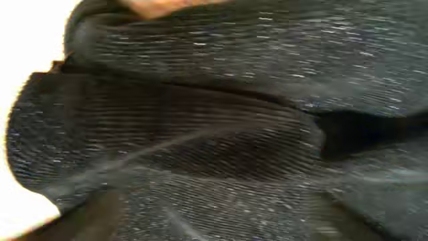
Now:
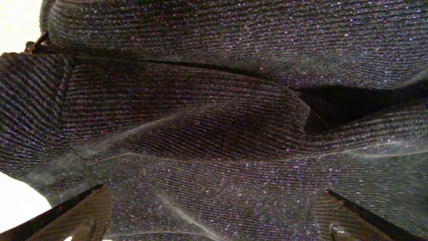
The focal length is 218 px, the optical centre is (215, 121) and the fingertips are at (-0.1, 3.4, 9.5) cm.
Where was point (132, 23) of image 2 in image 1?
[162, 48]
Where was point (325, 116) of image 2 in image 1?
[339, 144]
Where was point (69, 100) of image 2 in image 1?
[94, 120]
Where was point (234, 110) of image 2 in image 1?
[251, 134]
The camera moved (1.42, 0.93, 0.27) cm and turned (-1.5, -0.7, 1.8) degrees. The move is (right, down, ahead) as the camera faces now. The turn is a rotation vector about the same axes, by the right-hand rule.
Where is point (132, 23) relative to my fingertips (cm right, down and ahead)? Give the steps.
Match in image 1: (162, 48)
Lens distortion: small
With the camera's turn undone = (162, 48) rotated by (1.5, 0.7, -1.8) degrees = (162, 44)
Disparity in x = 162 − 132 = 30 px
Pixels from centre = 162 − 215 = -53 px
Depth = (focal length × move right − pixels from centre × move ahead) ÷ disparity = (218 × 1.42 − (-53) × 0.27) ÷ 30 = (309.56 − (-14.31)) ÷ 30 = 323.87 ÷ 30 = 10.8 cm
Right of the camera = (x − centre x) × depth ÷ focal length = (132 − 215) × 10.8 ÷ 218 = -4.1 cm
Down from the camera = (y − centre y) × depth ÷ focal length = (23 − 121) × 10.8 ÷ 218 = -4.9 cm
Offset = (right, down, depth) − fingertips = (-4.1, -4.9, 10.8) − (-0.1, 3.4, 9.5) = (-4.0, -8.3, 1.3) cm
Would the fingertips close on that exact spot? no
